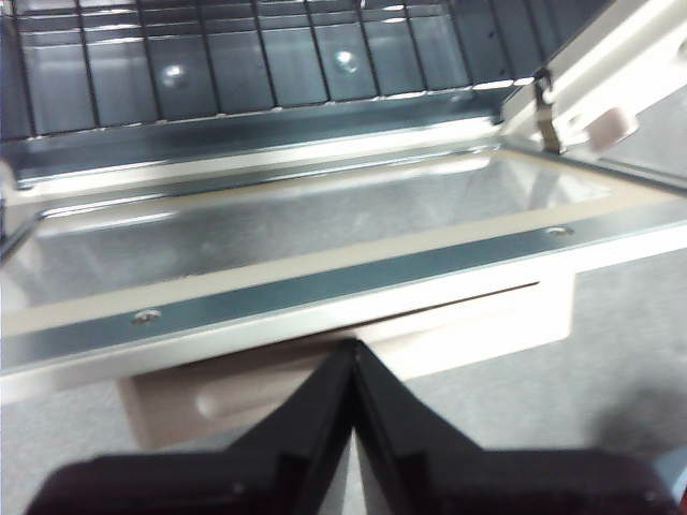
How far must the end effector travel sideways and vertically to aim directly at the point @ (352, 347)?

That's 0.0 inches left and 0.2 inches up.

